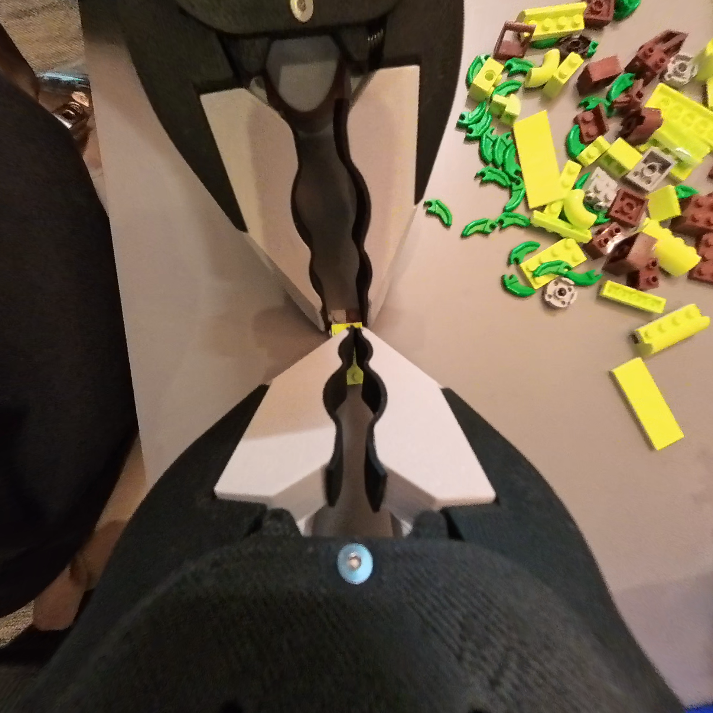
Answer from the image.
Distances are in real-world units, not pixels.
How far is the spot at (x=669, y=450) to the spot at (x=132, y=352)?
~30.1 cm
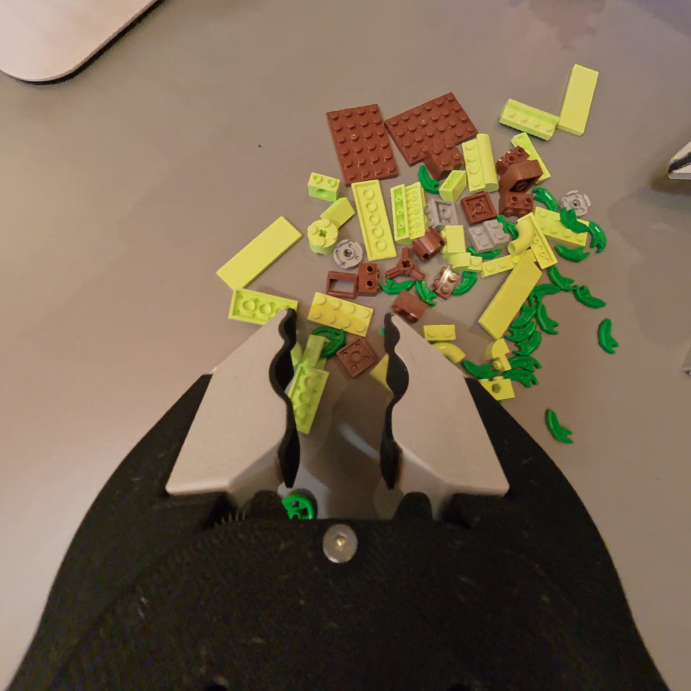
How far is the spot at (x=598, y=154) to the spot at (x=266, y=496)?
~26.0 cm
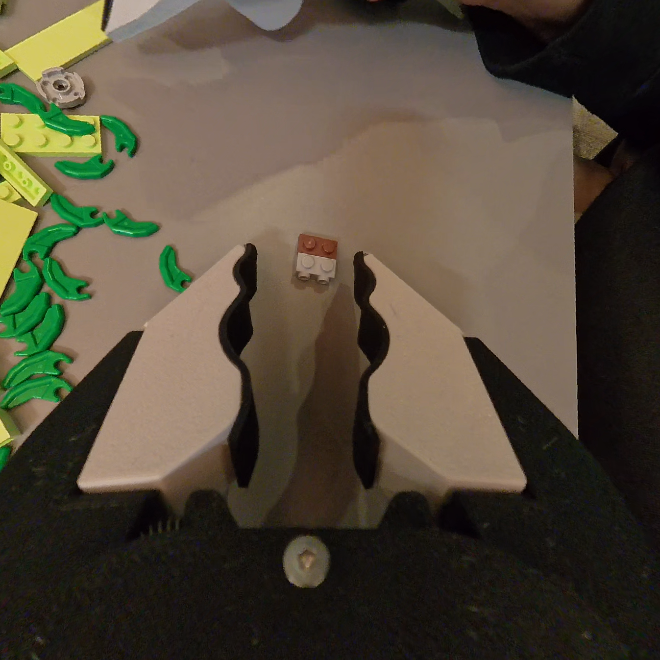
How far is the spot at (x=63, y=119) to the spot at (x=453, y=508)?
~17.0 cm
